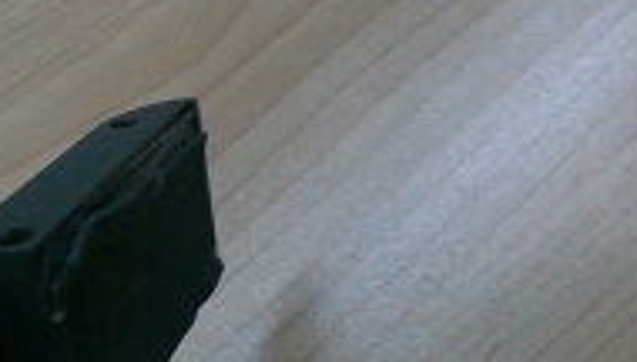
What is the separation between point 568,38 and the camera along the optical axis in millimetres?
136

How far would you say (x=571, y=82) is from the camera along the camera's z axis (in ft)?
0.432

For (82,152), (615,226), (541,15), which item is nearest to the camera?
(82,152)

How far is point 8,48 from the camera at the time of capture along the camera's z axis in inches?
6.21

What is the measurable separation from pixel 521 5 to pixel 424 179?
0.140 ft

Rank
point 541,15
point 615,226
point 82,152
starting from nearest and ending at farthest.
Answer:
point 82,152, point 615,226, point 541,15

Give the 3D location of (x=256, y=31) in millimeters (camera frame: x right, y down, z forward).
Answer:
(-12, -30, 149)

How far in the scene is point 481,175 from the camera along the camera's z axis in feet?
0.418

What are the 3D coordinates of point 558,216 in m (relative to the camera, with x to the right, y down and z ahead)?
(0.041, 0.006, 0.121)

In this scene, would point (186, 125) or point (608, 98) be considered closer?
point (186, 125)

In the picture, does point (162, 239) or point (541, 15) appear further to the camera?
point (541, 15)

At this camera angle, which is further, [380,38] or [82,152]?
[380,38]

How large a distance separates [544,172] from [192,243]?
0.203ft

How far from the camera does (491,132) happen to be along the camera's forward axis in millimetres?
130

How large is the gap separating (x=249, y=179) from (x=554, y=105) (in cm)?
5.7

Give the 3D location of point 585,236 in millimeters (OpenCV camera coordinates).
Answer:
(45, 10, 119)

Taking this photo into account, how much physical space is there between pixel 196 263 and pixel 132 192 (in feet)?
0.061

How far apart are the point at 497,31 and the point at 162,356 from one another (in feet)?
0.283

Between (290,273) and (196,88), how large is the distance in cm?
4.3

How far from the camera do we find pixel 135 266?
0.285 ft

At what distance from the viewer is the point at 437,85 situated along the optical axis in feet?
0.448

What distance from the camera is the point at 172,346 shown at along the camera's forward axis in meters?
0.096

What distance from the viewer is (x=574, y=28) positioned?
13.6cm
